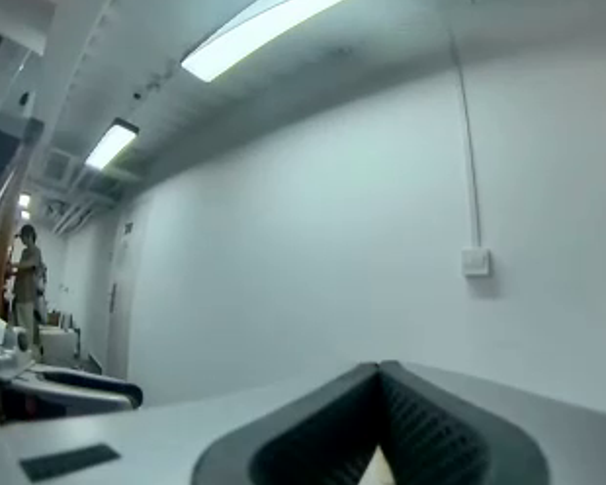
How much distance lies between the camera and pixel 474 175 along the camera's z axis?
90.7cm

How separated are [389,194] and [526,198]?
52.5cm

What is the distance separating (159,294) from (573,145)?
110.26 inches

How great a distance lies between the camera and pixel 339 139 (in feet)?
4.56

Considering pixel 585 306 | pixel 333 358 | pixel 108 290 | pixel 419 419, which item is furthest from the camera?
pixel 108 290

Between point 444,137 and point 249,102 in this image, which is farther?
point 249,102

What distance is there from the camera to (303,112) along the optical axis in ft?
5.34

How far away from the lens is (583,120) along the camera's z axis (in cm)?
64.9

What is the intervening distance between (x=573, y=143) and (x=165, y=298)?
8.795ft

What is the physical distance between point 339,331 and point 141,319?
2.18 m

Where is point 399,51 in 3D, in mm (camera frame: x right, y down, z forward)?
(453, -972, 1256)

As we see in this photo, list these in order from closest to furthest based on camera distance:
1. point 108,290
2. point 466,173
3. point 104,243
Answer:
point 466,173
point 108,290
point 104,243

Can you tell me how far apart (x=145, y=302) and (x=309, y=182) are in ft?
6.61

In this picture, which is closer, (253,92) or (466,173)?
(466,173)

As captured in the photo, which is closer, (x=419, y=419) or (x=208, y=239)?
(x=419, y=419)

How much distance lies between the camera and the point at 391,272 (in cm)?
106.5

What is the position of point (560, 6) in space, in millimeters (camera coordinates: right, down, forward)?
(1042, -1021, 711)

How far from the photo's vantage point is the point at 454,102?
100.3 cm

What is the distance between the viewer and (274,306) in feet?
4.79

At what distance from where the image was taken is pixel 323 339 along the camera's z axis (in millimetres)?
1227

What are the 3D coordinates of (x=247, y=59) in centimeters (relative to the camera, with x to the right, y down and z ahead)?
(-40.8, -116.5, 174.1)

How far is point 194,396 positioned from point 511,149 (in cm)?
219.2

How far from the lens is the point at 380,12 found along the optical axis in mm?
1240
